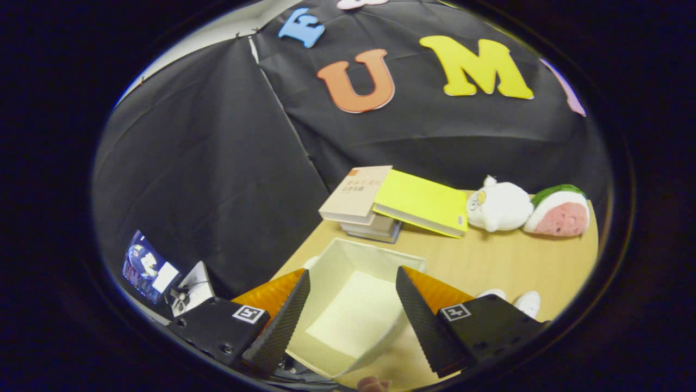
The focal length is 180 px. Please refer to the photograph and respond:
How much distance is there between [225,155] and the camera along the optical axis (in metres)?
0.600

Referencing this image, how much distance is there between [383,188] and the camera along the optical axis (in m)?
0.468

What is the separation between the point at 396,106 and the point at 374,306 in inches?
27.37

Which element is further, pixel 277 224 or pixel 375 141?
pixel 277 224

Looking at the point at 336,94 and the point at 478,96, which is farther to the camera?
the point at 336,94

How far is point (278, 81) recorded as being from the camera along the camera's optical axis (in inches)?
23.60

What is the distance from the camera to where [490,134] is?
0.405 m

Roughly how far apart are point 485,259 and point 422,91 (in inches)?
23.83

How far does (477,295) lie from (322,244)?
0.501 metres

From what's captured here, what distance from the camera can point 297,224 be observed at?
0.947 m

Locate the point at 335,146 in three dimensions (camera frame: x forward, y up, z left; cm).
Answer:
(76.9, 28.3, 8.2)

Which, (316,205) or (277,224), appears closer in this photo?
(277,224)

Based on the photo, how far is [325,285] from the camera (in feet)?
1.133

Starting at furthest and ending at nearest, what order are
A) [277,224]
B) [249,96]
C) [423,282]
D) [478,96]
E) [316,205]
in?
1. [316,205]
2. [277,224]
3. [249,96]
4. [478,96]
5. [423,282]

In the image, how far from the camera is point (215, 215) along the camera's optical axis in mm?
614

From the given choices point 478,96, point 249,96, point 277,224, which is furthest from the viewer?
point 277,224

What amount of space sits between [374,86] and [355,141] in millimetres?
287

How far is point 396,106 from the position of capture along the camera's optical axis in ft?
1.720

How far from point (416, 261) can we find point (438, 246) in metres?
0.208

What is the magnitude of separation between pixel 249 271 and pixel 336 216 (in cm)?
71.7

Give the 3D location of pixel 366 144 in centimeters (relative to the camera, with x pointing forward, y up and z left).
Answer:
(68.9, 26.7, -5.6)

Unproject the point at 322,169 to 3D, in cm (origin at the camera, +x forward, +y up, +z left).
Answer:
(91.9, 19.4, 16.6)

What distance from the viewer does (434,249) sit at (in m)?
0.412
